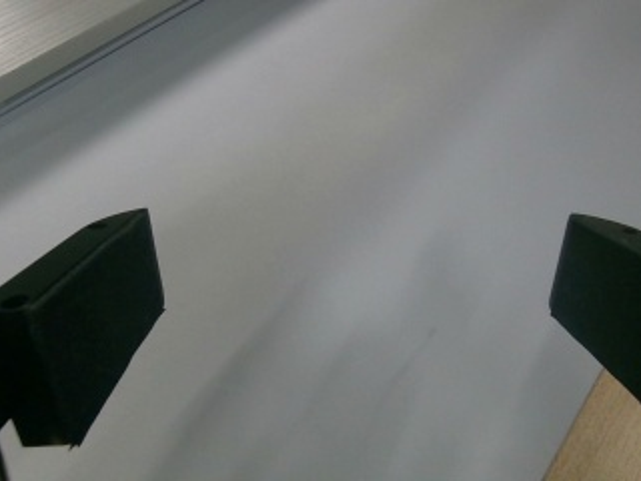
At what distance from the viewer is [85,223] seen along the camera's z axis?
15.8cm

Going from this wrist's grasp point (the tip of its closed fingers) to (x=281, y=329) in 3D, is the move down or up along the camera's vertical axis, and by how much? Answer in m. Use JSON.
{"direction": "down", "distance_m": 0.026}

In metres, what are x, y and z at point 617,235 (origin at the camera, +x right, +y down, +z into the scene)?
(0.055, -0.001, 0.079)

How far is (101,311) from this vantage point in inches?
3.03

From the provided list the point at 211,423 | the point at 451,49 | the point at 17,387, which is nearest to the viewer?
the point at 17,387

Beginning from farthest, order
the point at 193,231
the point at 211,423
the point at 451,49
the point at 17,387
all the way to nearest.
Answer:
the point at 451,49 > the point at 193,231 > the point at 211,423 > the point at 17,387

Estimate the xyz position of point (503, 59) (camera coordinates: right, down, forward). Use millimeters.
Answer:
(87, -86, 205)

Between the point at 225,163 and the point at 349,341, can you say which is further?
the point at 225,163

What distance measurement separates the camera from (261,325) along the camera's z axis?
0.447 ft

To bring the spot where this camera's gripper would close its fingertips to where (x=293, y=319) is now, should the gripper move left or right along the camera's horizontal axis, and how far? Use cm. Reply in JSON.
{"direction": "left", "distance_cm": 2.0}

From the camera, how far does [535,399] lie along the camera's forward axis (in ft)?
0.40

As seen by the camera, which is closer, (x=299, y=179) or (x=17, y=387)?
(x=17, y=387)

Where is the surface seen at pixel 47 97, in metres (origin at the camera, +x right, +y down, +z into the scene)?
(-0.122, -0.064, 0.194)

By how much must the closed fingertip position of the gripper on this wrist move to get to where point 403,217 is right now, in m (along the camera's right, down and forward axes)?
(0.019, -0.010, 0.046)

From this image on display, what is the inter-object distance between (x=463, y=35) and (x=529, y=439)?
18.6 centimetres

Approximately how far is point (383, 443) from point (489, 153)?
0.386 feet

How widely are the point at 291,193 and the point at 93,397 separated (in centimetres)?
10.4

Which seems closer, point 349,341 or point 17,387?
point 17,387

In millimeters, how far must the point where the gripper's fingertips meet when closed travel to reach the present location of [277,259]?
46

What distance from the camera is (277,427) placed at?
120 millimetres

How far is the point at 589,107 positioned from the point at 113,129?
20.5cm

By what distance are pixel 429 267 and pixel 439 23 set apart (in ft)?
0.47

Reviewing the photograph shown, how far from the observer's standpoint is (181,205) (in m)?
0.16

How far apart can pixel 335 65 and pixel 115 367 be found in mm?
168

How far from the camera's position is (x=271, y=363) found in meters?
0.13

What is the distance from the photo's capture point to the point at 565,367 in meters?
0.13

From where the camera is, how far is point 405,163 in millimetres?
171
